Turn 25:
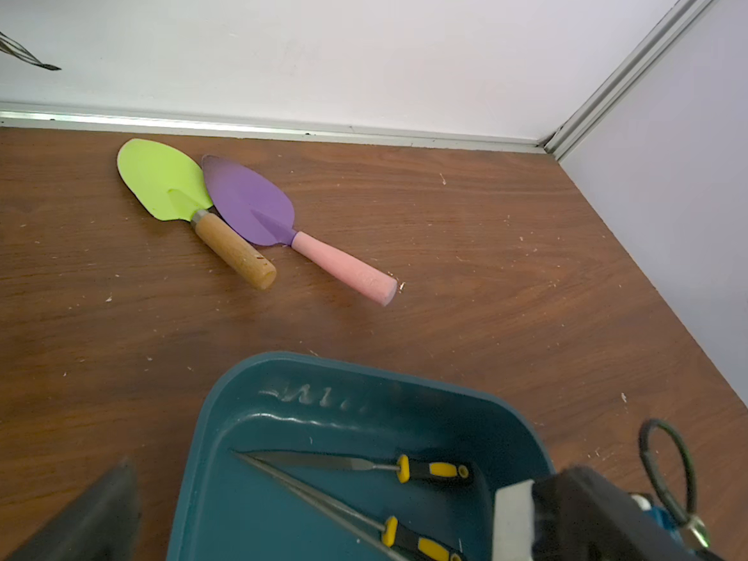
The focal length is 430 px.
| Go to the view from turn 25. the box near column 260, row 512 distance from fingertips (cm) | 22.0 |
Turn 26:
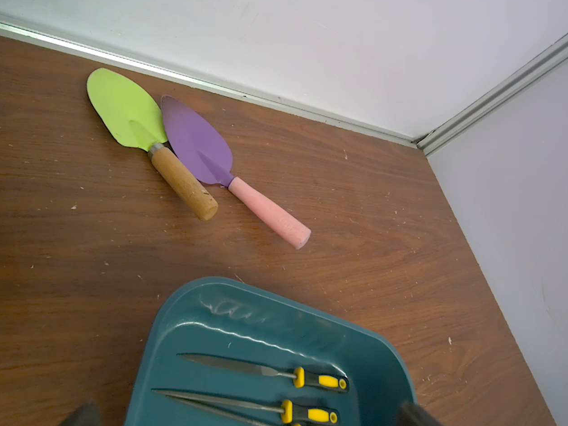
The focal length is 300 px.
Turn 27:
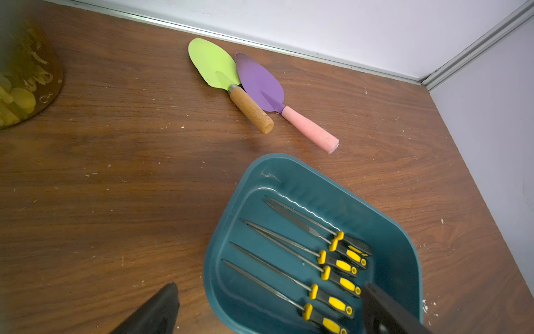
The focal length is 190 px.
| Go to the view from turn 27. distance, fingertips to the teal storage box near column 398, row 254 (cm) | 23.8 |
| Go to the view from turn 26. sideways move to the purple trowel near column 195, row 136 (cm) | left 5.5 |
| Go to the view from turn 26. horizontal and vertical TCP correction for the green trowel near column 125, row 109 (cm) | left 12.4 / up 5.7 |
